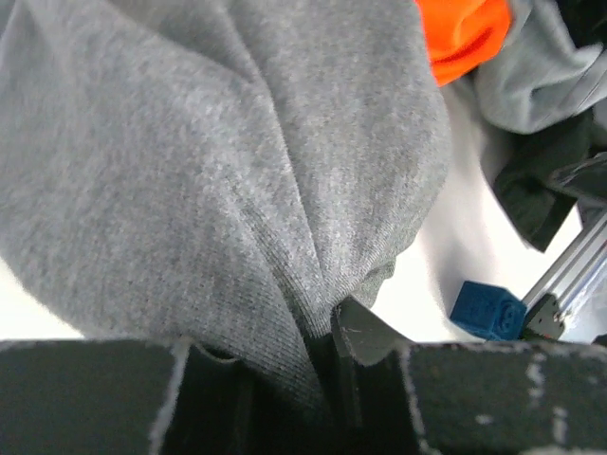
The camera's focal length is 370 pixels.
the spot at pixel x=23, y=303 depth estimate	9.5 in
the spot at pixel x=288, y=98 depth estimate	4.5 in
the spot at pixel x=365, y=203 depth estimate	4.5 in
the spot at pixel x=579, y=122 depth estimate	15.5 in
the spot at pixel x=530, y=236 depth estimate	19.9 in
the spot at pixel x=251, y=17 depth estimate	4.7 in
